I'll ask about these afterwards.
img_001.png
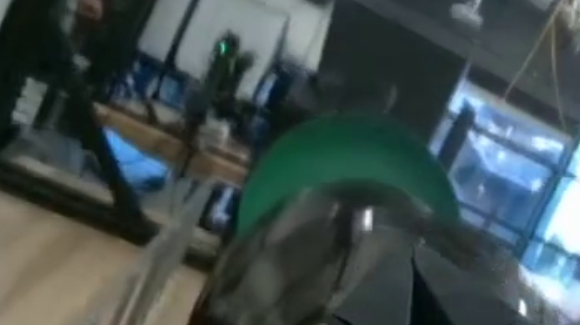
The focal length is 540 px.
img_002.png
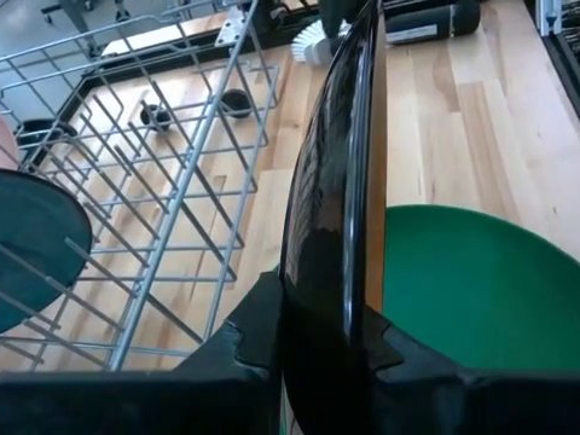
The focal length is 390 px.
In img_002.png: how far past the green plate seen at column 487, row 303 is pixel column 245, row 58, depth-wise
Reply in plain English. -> The difference in camera distance, pixel column 245, row 58 minus the green plate seen at column 487, row 303, is 32.7cm.
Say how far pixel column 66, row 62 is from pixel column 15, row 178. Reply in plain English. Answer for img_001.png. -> The estimated distance from pixel column 15, row 178 to pixel column 66, row 62 is 16.8cm.
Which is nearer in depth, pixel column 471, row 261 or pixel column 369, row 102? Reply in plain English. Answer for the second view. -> Between pixel column 471, row 261 and pixel column 369, row 102, the one closer to the camera is pixel column 369, row 102.
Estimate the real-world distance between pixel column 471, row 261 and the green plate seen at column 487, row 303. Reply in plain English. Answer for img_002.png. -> Taking depth into account, pixel column 471, row 261 and the green plate seen at column 487, row 303 are 3.4cm apart.
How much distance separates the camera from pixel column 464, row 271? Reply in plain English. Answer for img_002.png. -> The distance between the lens and pixel column 464, row 271 is 31.5cm.
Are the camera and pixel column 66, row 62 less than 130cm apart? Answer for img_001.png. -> Yep
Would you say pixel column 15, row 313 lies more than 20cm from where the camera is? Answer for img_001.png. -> Yep
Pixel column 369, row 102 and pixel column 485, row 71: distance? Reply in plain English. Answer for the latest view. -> Between pixel column 369, row 102 and pixel column 485, row 71, the distance is 44.9cm.
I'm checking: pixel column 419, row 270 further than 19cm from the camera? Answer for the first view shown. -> Nope
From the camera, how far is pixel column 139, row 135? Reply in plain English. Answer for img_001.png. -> The distance from the camera to pixel column 139, row 135 is 209.9cm.
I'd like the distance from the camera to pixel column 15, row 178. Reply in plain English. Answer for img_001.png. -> As far as I can tell, pixel column 15, row 178 is 76.5cm from the camera.
